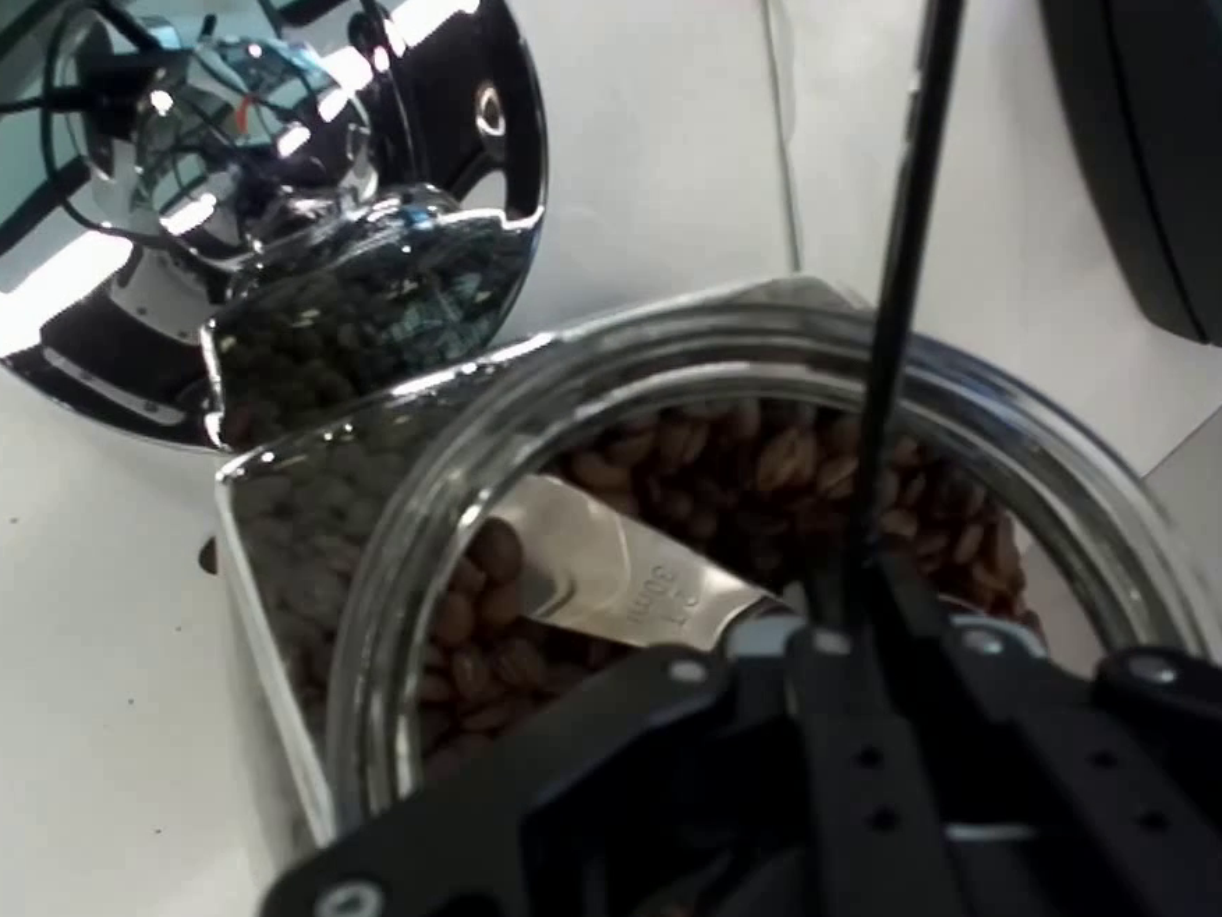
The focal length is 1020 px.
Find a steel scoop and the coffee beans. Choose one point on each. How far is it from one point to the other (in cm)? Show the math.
Steel scoop: at (650, 572), depth: about 17.3 cm
Coffee beans: at (782, 460), depth: about 18.0 cm
Gap across the image: about 3.0 cm
Depth gap = 18.0 - 17.3 = 0.7 cm
Distance = sqrt(gap across the image^2 + depth gap^2) = sqrt(3.0^2 + 0.7^2) = 3.1 cm
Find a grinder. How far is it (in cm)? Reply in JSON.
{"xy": [1207, 167], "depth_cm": 27.4}
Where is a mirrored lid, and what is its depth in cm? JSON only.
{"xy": [245, 155], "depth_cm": 20.5}
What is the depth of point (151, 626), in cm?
24.5
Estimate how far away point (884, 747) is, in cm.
10.0
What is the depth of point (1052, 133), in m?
0.307
